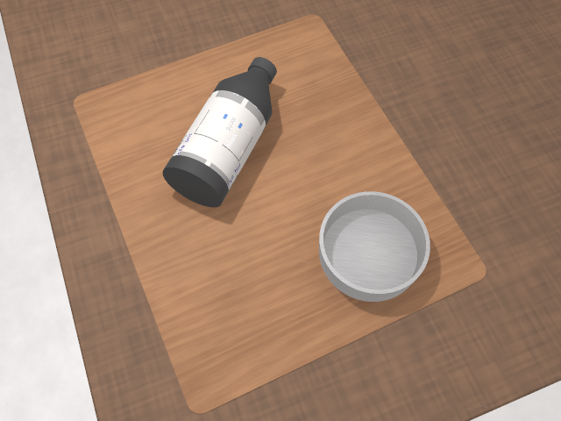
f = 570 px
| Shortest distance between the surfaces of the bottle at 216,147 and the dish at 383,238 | 10.0 centimetres |
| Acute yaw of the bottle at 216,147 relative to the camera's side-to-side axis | 65° |
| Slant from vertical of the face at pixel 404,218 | 5° |
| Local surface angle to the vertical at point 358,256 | 90° |
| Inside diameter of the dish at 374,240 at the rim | 9.9 centimetres |
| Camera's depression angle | 64° |
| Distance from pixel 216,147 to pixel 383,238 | 19.2 centimetres |
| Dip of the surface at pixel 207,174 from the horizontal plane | 31° |
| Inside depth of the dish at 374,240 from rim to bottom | 2.9 centimetres |
